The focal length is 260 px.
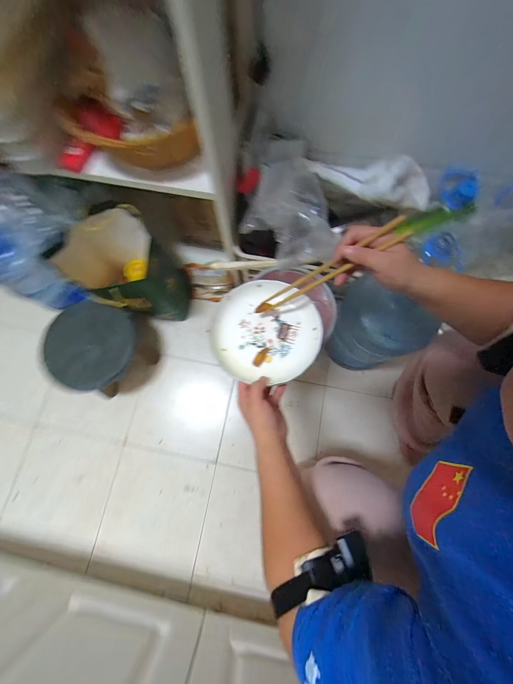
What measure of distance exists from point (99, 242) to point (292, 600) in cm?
87.5

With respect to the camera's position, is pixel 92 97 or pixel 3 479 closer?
pixel 92 97

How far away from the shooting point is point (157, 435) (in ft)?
2.757

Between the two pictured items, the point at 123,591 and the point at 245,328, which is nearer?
the point at 245,328

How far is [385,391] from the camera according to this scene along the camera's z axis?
0.862m

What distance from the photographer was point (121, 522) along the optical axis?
74.6cm

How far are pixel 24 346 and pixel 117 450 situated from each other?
522mm

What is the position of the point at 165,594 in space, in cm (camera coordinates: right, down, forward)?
(-25.1, 69.8, 71.6)

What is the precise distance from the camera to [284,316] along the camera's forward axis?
47.0 cm

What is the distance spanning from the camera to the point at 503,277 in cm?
61.3

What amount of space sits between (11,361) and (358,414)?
4.007 ft

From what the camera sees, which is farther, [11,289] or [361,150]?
[11,289]

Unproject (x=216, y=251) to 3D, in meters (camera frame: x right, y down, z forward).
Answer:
(-0.141, -0.317, 0.910)

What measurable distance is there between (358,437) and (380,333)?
1.381 ft

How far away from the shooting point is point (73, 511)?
2.459ft

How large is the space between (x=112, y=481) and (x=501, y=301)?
99.6cm

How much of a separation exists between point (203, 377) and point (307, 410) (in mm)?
362

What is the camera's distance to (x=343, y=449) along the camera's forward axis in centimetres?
83.7

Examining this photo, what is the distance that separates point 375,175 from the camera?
54.8 cm

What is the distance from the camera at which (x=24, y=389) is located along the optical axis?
88.8 cm

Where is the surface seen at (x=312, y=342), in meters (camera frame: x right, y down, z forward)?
(0.094, 0.000, 0.440)

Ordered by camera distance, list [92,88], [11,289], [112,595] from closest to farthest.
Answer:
[92,88] < [112,595] < [11,289]

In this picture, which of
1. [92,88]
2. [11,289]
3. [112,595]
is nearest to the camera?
[92,88]
